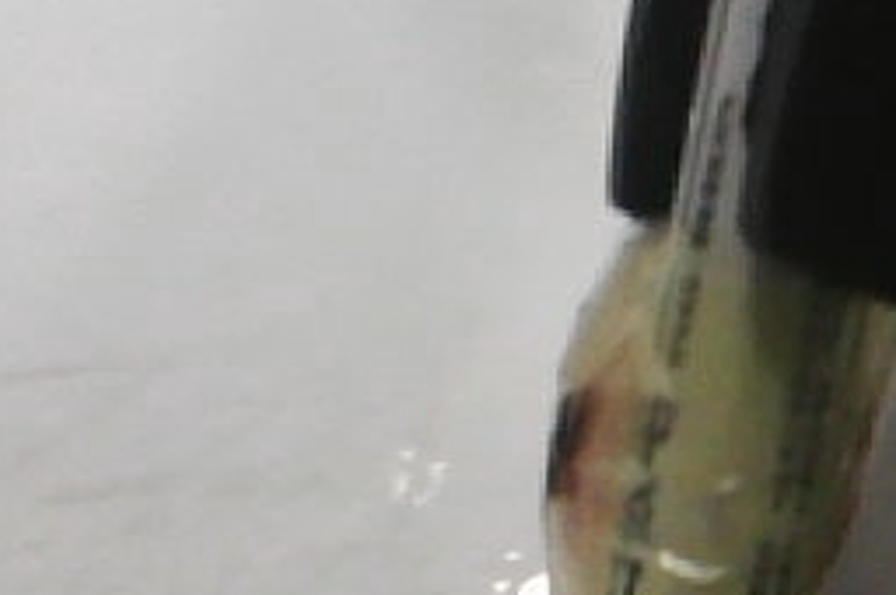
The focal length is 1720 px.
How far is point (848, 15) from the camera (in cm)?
11.1
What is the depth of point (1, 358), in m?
0.253
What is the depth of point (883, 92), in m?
0.113
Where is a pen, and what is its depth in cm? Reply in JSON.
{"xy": [722, 372], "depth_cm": 12.3}
